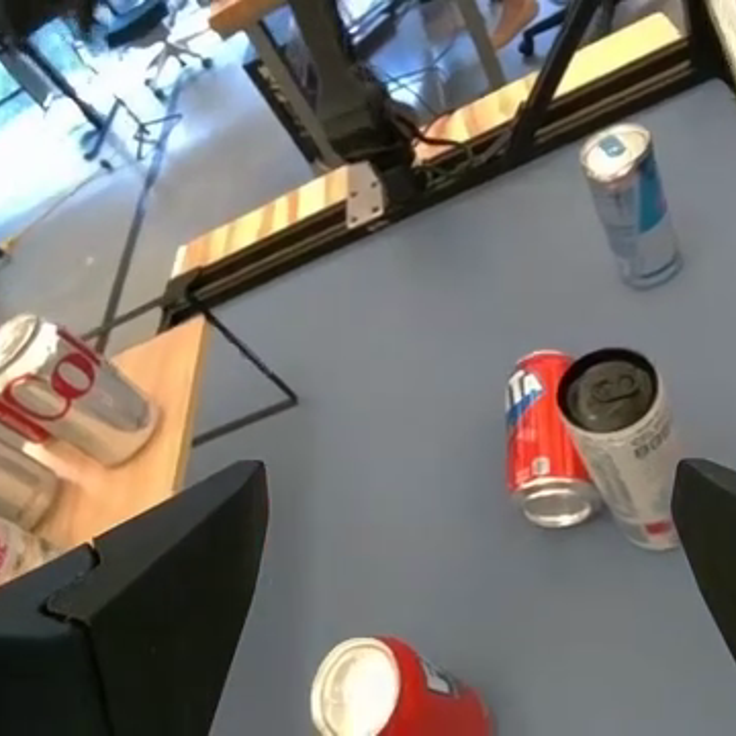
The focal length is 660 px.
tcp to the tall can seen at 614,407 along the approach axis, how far I'd say 219 millimetres.
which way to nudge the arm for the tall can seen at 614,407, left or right Hmm, right.
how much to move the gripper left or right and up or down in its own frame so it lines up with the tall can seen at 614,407 Go 95 millimetres right and 78 millimetres down.
